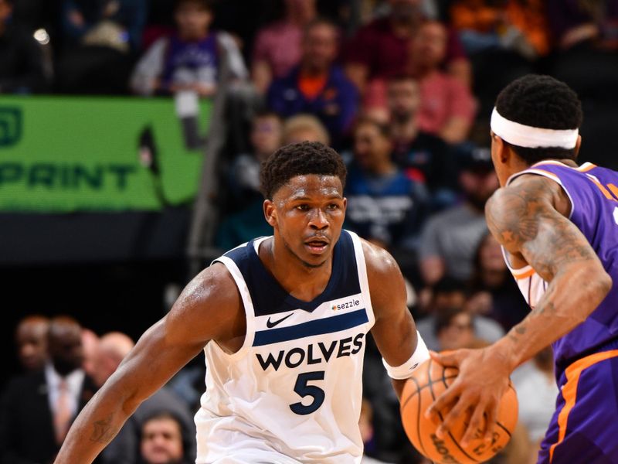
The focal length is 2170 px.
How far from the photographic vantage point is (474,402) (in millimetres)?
6059

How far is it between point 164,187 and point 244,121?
139 centimetres

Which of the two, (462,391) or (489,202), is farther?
(489,202)

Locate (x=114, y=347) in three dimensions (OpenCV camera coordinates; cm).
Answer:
(-132, 79, 1474)

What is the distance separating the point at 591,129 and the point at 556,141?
10691 mm

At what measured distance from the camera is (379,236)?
16656 millimetres

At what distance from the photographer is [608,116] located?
1886cm

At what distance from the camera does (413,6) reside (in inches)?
751

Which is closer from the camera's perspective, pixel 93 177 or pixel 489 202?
pixel 489 202

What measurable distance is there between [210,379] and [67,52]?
9.60 m

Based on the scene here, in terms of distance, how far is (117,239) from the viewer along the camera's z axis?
16500 millimetres

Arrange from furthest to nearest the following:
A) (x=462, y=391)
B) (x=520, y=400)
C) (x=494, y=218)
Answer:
(x=520, y=400)
(x=494, y=218)
(x=462, y=391)

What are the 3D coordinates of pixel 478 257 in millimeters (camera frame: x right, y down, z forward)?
(1256, 192, 16047)

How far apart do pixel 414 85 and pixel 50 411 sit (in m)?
4.67

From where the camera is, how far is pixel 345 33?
20.7 meters

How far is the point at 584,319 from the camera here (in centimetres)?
630

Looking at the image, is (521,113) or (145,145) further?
(145,145)

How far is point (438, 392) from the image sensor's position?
705 cm

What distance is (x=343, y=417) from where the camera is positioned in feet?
27.6

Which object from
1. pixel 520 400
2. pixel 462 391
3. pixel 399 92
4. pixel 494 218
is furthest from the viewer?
pixel 399 92

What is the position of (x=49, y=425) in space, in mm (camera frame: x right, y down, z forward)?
(-1771, 1318, 14758)

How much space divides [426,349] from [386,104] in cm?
951

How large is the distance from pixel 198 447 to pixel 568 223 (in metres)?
2.32
